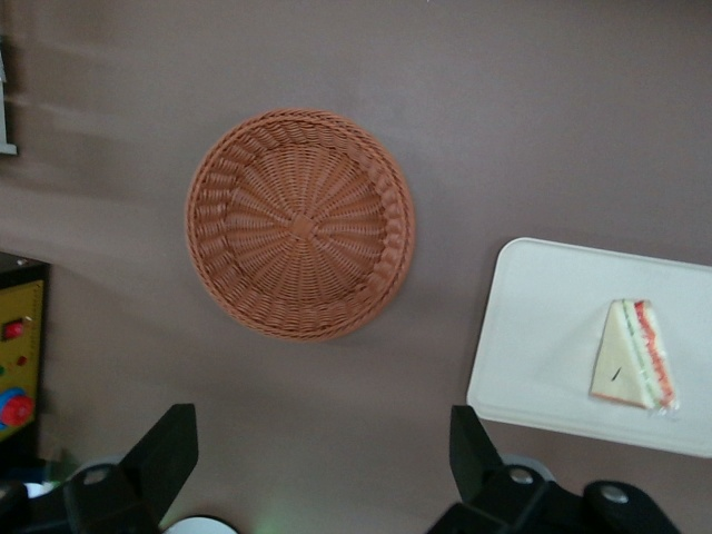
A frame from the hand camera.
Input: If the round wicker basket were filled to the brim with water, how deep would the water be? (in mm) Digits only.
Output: 46
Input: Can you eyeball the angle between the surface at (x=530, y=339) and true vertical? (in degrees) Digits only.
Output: 89
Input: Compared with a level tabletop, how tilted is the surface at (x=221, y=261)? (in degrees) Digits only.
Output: 51
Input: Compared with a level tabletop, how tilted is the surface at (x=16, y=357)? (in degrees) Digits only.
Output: 90
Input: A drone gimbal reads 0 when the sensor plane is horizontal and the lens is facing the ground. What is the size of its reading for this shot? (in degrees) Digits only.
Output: 11
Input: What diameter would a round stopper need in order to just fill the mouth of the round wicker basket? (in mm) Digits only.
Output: 266
